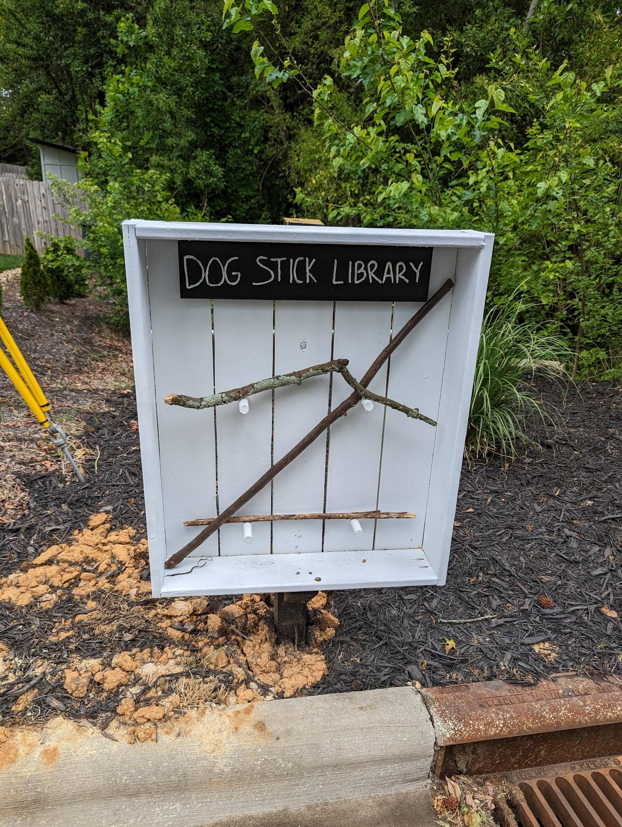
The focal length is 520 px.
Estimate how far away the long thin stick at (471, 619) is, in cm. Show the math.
Opposite edges: (437, 622), (496, 617)
True size ≈ 25.4 cm
Size in the image = √((496 − 437)² + (622 − 617)²) = 59 px
Depth = focal length × true size ÷ size in the image = 520 × 25.4 ÷ 59 = 223.9 cm
